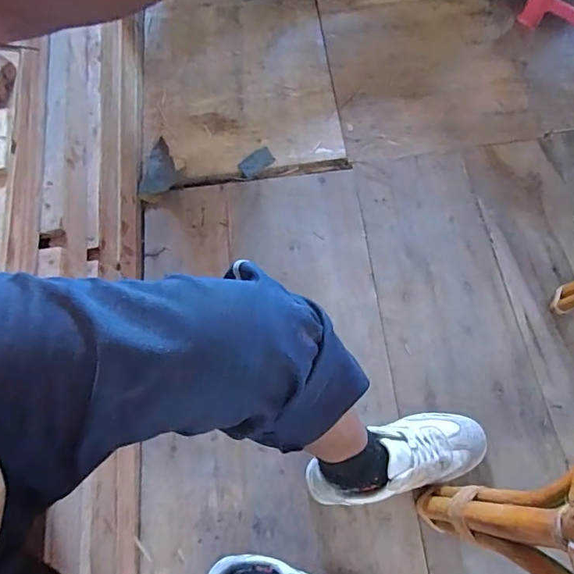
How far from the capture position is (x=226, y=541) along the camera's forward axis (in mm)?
688

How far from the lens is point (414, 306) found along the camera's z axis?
81.5 cm

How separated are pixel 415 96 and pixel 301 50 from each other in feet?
0.896

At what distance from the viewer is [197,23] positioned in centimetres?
118.9

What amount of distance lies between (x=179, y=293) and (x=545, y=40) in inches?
44.47

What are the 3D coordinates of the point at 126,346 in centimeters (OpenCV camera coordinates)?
(-10.3, 4.0, 33.5)

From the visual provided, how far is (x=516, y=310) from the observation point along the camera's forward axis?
2.609 feet

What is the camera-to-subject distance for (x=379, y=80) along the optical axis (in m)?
1.088

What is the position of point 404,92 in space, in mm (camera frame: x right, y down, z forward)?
(255, -410, 1052)

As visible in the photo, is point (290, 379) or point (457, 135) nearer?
point (290, 379)

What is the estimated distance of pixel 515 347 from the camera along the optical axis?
77.1 cm

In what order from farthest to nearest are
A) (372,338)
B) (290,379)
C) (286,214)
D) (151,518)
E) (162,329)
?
1. (286,214)
2. (372,338)
3. (151,518)
4. (290,379)
5. (162,329)

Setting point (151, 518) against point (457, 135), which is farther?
point (457, 135)

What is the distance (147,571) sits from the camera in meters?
0.677

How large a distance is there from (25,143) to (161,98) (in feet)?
1.461

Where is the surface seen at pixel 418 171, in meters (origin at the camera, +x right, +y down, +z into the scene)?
(0.256, -0.219, 0.938)

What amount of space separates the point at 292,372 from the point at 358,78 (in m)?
0.899

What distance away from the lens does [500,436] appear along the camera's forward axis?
27.75 inches

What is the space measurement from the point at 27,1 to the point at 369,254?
2.429 ft

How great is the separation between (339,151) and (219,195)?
0.247 m

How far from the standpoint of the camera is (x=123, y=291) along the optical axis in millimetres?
364

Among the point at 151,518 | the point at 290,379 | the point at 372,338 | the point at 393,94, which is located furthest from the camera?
the point at 393,94

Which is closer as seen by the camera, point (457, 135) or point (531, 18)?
point (457, 135)
